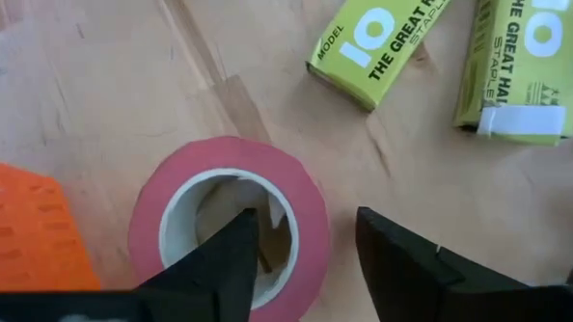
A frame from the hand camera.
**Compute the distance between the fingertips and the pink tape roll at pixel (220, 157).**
0.041m

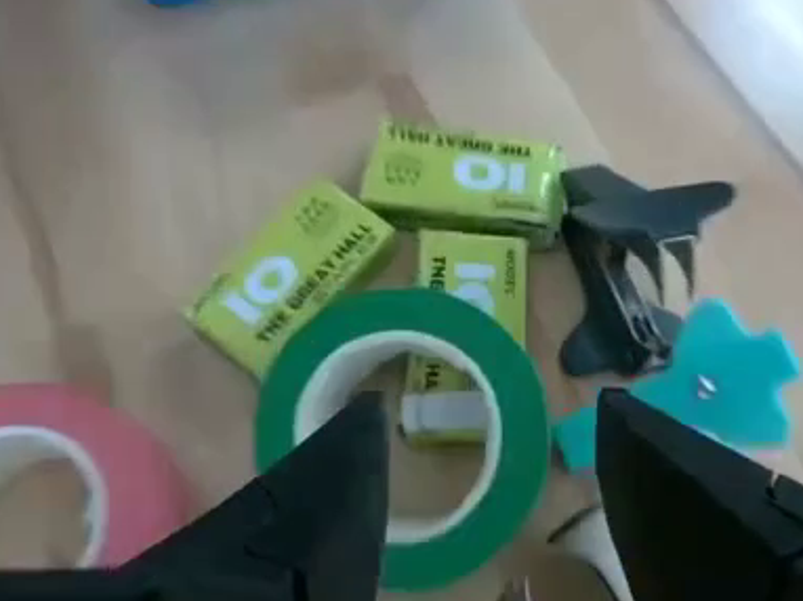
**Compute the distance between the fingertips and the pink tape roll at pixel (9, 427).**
0.113m

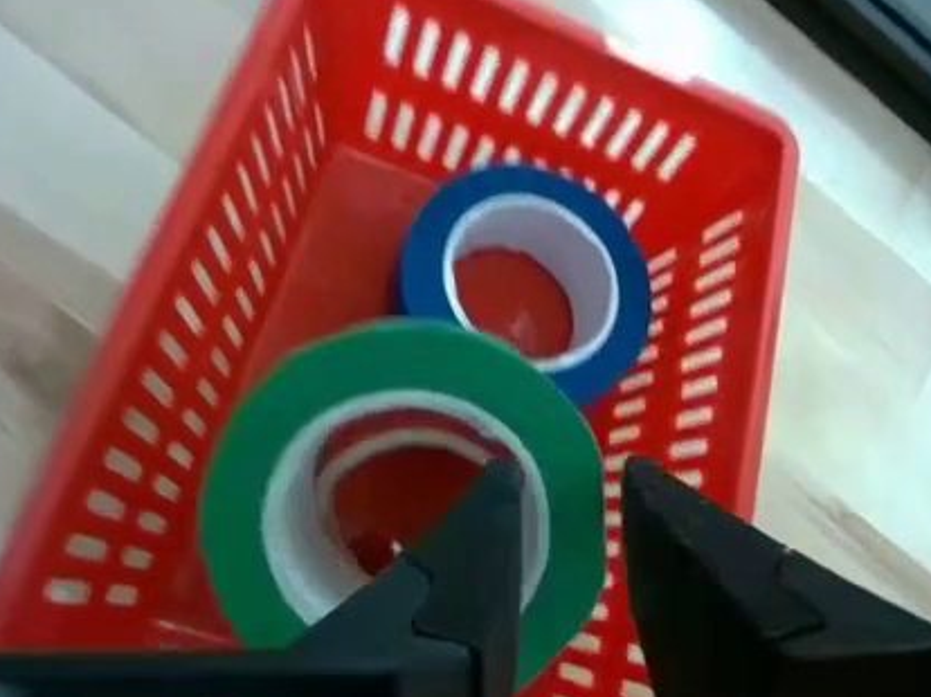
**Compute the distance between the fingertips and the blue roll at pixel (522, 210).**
0.088m

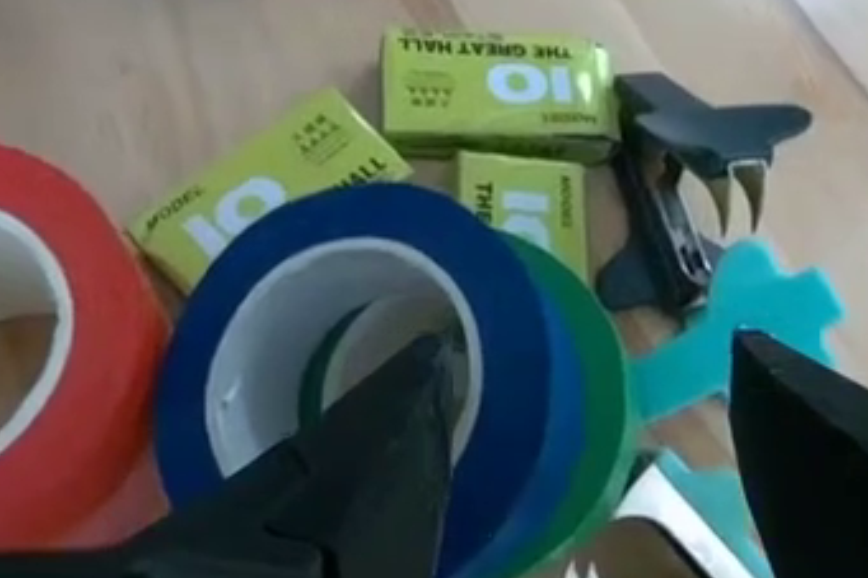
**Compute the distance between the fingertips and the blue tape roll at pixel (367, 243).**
0.041m

